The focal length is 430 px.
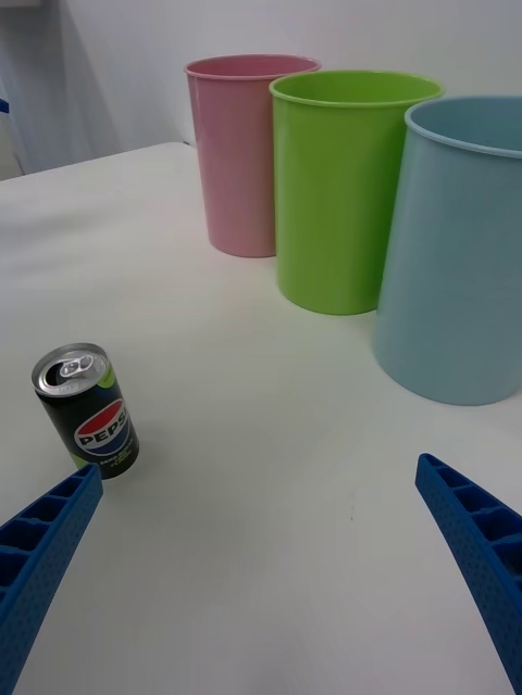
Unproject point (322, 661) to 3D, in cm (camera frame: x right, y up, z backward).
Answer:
(3.9, -18.3, -24.7)

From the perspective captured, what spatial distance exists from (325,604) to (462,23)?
1.909ft

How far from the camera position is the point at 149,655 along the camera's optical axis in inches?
9.89

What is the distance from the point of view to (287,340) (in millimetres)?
468

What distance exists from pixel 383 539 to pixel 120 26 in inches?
49.30

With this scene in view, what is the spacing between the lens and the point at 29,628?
91mm

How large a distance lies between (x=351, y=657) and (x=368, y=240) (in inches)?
13.91

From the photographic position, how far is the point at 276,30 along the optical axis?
662 millimetres

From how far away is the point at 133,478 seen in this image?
34.2cm

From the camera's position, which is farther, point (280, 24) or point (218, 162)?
point (280, 24)

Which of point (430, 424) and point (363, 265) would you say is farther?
point (363, 265)

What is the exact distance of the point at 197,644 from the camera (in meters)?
0.255

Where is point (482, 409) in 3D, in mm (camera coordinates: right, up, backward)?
(206, -54, -387)

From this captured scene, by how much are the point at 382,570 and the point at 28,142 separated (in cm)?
260.0

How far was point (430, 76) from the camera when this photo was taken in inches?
19.97

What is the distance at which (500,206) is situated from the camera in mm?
271

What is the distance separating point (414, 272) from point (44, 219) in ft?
2.068

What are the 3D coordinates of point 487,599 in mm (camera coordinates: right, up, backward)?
(51, -55, -94)

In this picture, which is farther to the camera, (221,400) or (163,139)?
(163,139)

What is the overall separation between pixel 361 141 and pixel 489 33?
0.230m

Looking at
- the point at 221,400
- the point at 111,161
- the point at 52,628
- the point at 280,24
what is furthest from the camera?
the point at 111,161

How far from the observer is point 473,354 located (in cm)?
35.2

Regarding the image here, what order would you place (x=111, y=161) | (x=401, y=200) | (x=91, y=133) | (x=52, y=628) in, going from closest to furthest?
(x=52, y=628) → (x=401, y=200) → (x=111, y=161) → (x=91, y=133)
